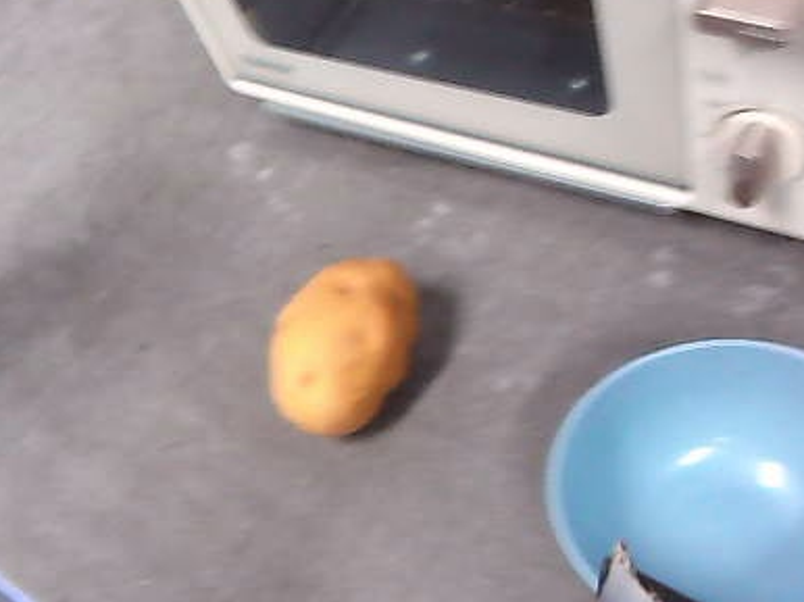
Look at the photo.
For someone being photographed and looking back at this camera, is the blue bowl seen at (x=752, y=471) on their right or left?
[A] left
[B] right
Answer:
A
If someone blew on the blue bowl seen at (x=752, y=471) from the side facing the middle of the photo, which way would it drift in the image, left or right?
[A] right
[B] left
Answer:
A
